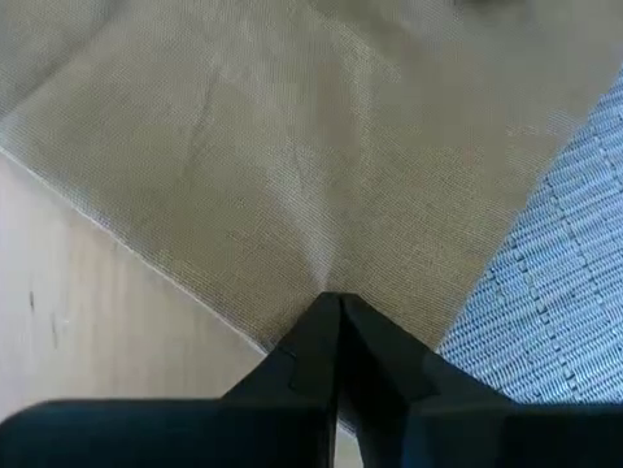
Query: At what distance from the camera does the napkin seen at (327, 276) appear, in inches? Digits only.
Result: 4.0
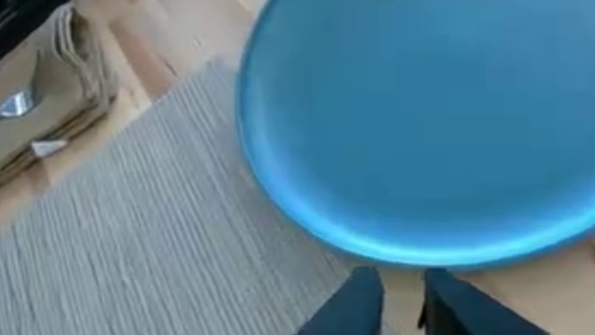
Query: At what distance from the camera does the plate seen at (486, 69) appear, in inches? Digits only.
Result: 11.5
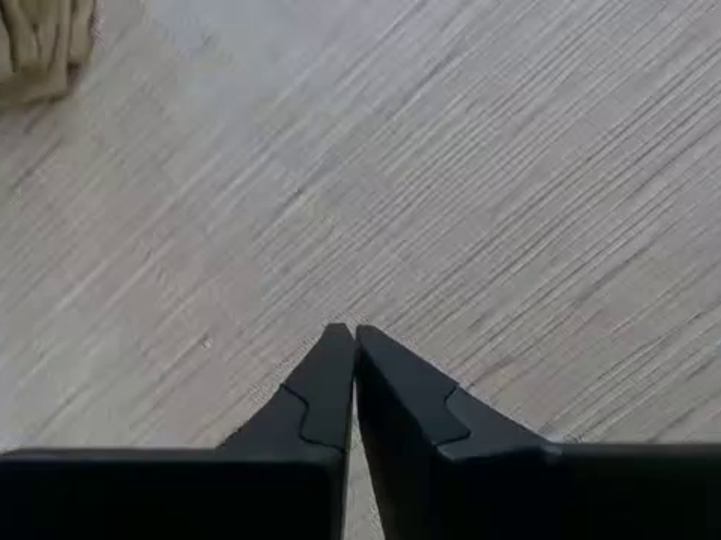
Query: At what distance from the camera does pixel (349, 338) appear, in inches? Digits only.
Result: 3.8
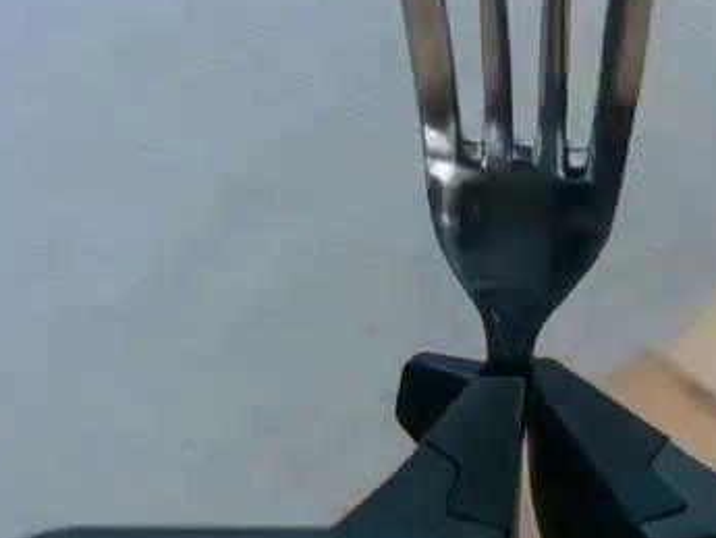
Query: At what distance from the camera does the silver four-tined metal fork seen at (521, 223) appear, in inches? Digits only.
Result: 4.1
